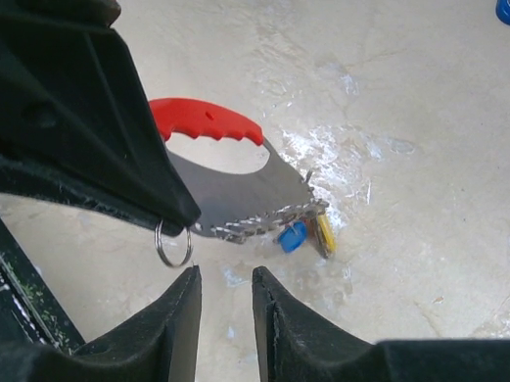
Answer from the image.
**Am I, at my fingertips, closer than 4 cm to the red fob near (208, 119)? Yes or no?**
no

